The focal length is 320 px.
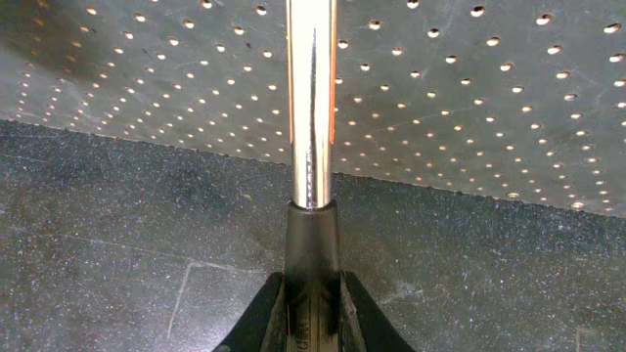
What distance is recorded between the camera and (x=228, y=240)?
0.865 ft

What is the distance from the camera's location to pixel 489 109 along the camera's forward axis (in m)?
0.17

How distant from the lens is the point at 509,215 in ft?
0.87

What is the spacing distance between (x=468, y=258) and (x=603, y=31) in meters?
0.18

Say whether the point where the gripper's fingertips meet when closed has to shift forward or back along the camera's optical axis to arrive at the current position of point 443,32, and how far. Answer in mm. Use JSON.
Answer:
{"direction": "forward", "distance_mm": 37}

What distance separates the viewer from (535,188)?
9.56 inches

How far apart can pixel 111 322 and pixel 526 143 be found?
1.045ft

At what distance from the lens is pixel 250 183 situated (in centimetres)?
28.1

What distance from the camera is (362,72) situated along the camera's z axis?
0.548 feet

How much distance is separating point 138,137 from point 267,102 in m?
0.15

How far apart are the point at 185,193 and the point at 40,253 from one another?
0.13 metres

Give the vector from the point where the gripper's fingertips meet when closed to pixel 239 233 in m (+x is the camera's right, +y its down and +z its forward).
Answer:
(-0.060, 0.014, 0.166)

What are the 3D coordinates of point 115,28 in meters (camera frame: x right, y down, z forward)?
(-0.106, -0.081, 0.172)

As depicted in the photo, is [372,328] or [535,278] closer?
[372,328]

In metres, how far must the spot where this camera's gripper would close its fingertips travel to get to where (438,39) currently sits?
0.12

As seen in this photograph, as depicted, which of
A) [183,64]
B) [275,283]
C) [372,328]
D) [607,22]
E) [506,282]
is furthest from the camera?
[506,282]

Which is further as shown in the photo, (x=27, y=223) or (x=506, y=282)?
(x=27, y=223)

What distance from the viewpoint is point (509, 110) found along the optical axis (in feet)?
0.56

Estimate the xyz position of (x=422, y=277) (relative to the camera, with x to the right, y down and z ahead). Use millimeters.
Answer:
(87, 77, 250)

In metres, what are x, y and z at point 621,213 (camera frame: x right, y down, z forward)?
(0.248, 0.028, 0.255)

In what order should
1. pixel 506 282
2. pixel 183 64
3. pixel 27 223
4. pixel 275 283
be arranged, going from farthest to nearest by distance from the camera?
pixel 27 223
pixel 506 282
pixel 183 64
pixel 275 283

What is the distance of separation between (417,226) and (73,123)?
0.32 m

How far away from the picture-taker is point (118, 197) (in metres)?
0.28

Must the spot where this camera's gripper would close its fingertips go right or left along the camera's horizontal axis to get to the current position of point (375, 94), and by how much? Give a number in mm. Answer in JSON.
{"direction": "right", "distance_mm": 36}

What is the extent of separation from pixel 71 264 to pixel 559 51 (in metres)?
0.35

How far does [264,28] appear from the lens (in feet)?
0.50

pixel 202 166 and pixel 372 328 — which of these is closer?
pixel 372 328
